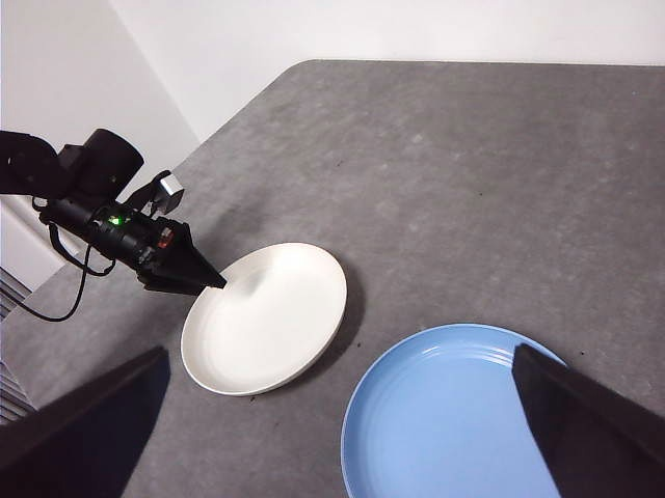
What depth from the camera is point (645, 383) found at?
371mm

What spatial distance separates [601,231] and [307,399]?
34.0cm

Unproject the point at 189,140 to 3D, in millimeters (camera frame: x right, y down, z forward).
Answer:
(-498, -353, 1548)

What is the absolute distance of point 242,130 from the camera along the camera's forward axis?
0.886 metres

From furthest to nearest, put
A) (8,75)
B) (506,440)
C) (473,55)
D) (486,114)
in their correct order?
(8,75)
(473,55)
(486,114)
(506,440)

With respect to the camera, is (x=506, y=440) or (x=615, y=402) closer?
(x=615, y=402)

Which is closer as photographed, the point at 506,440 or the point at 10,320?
the point at 506,440

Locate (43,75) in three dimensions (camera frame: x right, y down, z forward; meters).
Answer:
(-0.756, -0.438, 1.192)

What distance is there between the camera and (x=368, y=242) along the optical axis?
57.8 centimetres

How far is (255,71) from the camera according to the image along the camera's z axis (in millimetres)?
1146

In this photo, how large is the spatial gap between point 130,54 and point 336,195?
1.008 metres

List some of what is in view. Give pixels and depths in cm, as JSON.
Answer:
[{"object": "blue plate", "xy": [448, 415], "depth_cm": 39.8}, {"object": "white plate", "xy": [271, 321], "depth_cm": 53.6}]

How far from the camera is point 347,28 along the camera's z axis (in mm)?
893

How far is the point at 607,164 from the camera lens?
0.536 m

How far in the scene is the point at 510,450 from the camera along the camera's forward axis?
0.368 metres

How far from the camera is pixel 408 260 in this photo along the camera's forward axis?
0.534 m

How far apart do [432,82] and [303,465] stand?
0.624 meters

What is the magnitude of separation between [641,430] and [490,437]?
330 mm
